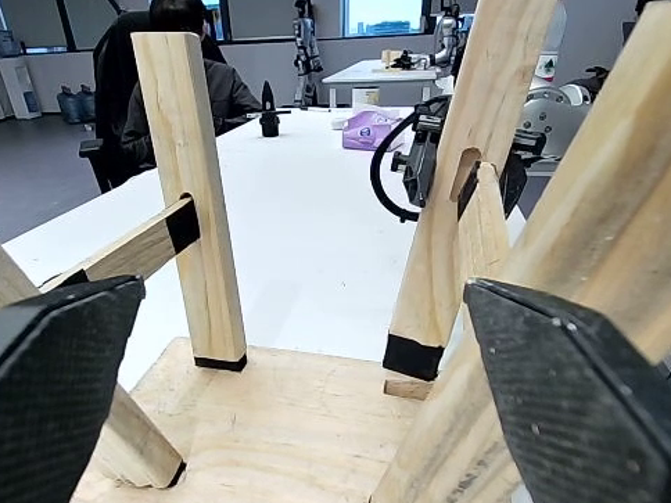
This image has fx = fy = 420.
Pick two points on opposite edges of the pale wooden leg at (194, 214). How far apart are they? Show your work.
Real size ≈ 21.3 cm
Edges: (165, 33), (220, 368)
Size in pixels = √((220 − 165)² + (368 − 33)²) = 339 px
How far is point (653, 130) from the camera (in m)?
0.079
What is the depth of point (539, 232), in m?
0.099
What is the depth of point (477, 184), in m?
0.224
